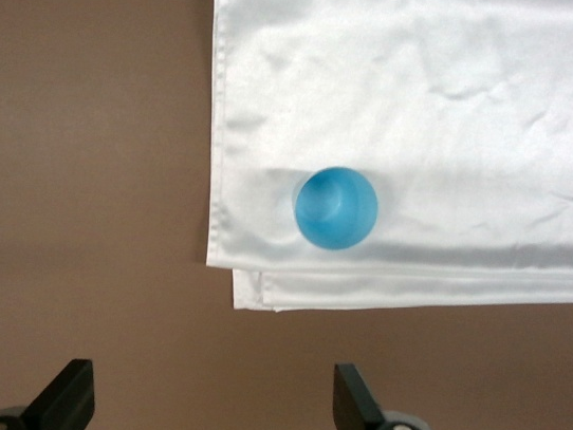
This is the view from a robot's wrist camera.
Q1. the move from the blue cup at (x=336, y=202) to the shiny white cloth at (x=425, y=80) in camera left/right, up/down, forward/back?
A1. 96 millimeters to the right, 128 millimeters up and 12 millimeters forward

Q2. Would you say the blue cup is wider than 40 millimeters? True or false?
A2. true

